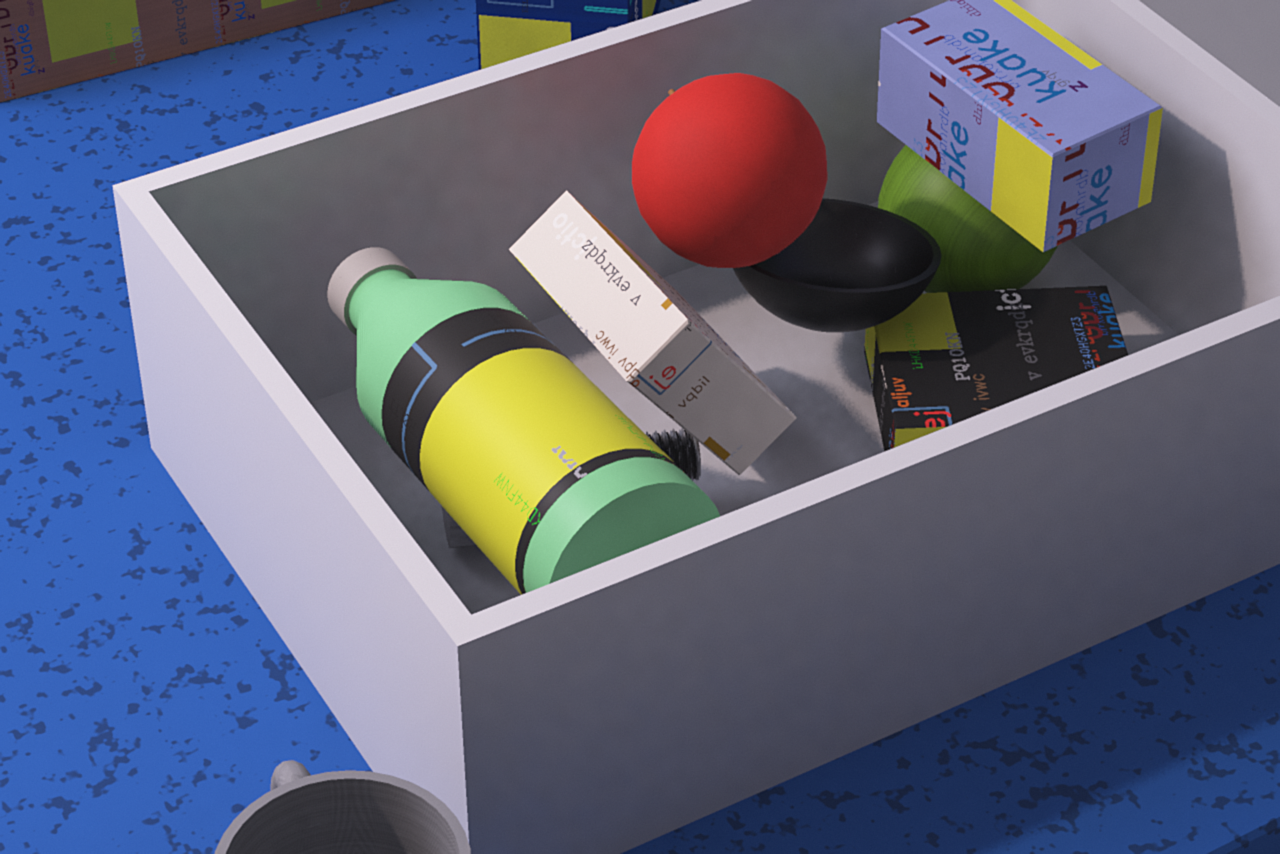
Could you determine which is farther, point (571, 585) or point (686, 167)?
point (686, 167)

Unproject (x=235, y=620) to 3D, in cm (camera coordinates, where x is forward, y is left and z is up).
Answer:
(100.5, 14.1, -6.7)

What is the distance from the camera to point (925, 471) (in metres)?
0.890

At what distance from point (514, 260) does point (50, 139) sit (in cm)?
24.6

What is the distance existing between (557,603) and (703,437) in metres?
0.170

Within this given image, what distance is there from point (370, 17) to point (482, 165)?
0.846 ft

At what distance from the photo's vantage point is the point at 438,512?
1.043m

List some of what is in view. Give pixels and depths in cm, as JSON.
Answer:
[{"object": "bowl", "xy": [846, 262], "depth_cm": 110.1}]

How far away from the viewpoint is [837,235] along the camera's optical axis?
110.3 centimetres

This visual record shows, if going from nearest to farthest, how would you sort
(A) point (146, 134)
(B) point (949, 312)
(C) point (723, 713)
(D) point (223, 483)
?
(C) point (723, 713)
(D) point (223, 483)
(B) point (949, 312)
(A) point (146, 134)

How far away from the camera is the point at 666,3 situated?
4.291ft

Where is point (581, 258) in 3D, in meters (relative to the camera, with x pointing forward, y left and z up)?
(0.994, 0.020, 0.058)

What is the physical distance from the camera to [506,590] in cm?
101.2

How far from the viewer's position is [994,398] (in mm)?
1046

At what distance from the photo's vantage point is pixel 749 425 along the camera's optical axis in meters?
1.004

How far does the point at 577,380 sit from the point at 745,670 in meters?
0.108

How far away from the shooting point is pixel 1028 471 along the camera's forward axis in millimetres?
918

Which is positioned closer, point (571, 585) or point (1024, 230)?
point (571, 585)
